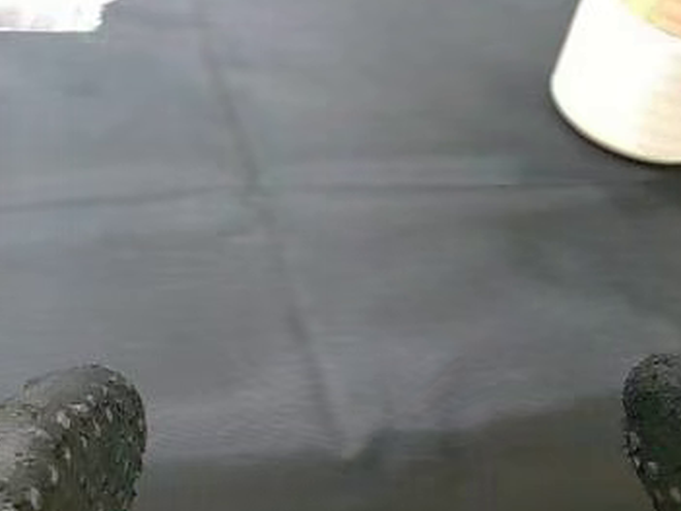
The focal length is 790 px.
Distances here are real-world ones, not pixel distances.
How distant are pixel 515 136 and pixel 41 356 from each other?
0.15 m

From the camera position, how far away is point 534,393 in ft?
0.61

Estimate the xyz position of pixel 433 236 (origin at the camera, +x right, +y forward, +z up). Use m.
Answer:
(0.025, 0.215, 0.005)

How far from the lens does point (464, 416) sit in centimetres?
18.2

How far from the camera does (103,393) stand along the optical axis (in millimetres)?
86

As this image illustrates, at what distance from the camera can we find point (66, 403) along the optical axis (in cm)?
7.9

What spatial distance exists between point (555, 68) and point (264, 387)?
5.98 inches

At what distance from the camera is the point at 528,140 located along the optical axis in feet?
0.82

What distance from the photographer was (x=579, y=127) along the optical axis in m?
0.25

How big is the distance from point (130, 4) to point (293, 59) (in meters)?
0.06

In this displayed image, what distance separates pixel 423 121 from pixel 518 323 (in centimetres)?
7.8

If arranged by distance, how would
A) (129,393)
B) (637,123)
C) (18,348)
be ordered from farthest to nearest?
(637,123), (18,348), (129,393)

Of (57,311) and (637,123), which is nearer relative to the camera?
(57,311)

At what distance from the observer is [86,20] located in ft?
0.83

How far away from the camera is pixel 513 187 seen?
0.764ft

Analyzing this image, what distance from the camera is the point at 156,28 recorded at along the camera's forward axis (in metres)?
0.26

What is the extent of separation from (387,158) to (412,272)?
1.70 inches

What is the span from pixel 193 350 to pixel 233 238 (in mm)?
36

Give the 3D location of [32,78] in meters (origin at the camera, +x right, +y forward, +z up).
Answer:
(-0.089, 0.232, 0.051)

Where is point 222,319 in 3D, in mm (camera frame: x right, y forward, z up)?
(-28, 188, -15)

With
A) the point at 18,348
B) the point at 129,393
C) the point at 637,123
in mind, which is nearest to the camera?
the point at 129,393

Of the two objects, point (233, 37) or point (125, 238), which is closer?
point (125, 238)

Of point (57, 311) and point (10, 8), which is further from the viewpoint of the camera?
point (10, 8)
